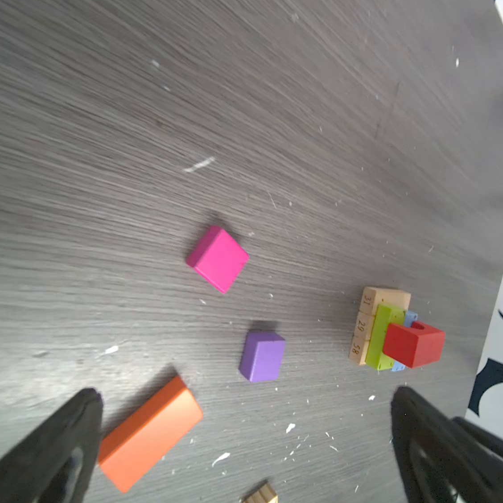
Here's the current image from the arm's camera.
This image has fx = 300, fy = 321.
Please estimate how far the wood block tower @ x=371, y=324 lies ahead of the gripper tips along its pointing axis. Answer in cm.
17.2
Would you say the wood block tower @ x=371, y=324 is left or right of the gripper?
right
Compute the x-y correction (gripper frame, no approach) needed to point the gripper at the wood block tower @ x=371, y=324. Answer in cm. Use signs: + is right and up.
13.4, -12.6
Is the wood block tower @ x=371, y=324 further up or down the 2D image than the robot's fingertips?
up
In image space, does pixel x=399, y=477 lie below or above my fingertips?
below
